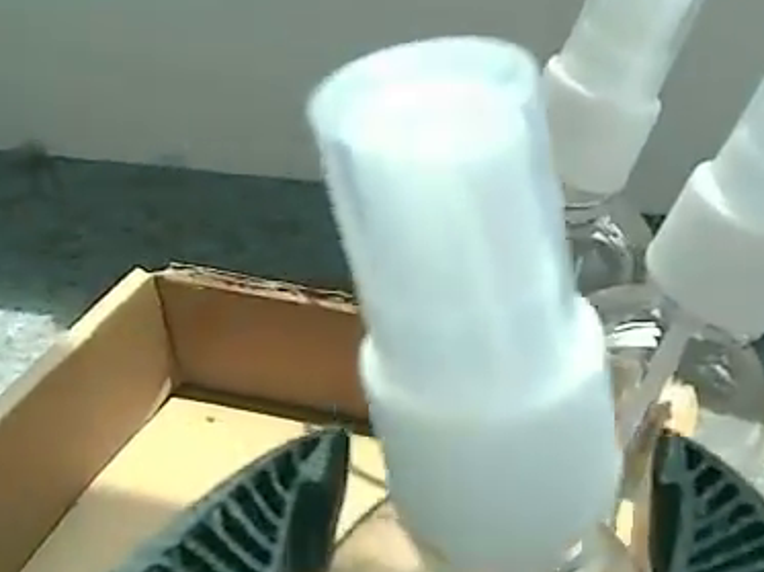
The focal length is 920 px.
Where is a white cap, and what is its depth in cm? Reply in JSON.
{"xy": [607, 76], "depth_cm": 15.7}
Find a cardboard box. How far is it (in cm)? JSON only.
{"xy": [193, 370], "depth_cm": 27.3}
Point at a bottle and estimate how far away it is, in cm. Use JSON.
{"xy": [742, 236], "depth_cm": 12.7}
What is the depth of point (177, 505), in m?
0.239
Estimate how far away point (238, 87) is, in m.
0.367
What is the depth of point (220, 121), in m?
0.376
